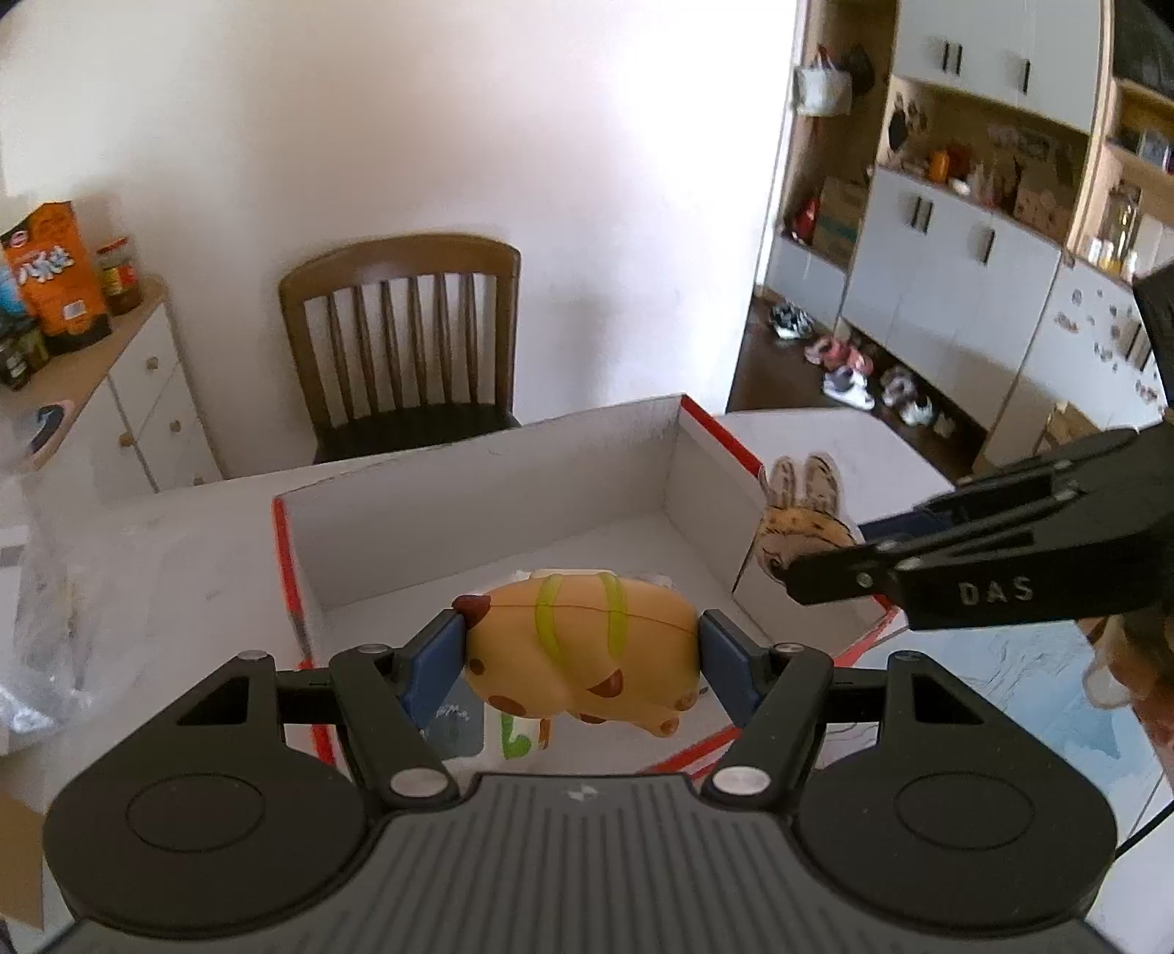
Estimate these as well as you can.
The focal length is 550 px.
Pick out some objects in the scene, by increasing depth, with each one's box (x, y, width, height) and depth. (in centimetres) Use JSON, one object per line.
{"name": "cardboard box", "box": [274, 397, 611, 381], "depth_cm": 42.3}
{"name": "white drawer cabinet", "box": [37, 302, 185, 231], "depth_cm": 67.1}
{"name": "brown wooden chair", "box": [278, 234, 243, 228], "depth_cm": 103.7}
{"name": "white drawer cabinet", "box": [842, 168, 218, 261], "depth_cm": 171.0}
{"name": "shoe", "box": [900, 396, 36, 30], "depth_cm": 198.0}
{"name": "white tote bag", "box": [795, 46, 58, 71], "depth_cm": 203.8}
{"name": "shoe", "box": [881, 365, 35, 43], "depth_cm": 211.2}
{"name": "shoe", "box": [823, 365, 52, 46], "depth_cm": 212.1}
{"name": "cardboard box", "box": [812, 177, 56, 89], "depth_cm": 215.9}
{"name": "shoe", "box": [770, 302, 43, 39], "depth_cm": 251.1}
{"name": "white drawer cabinet", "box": [765, 236, 81, 93], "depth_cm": 255.0}

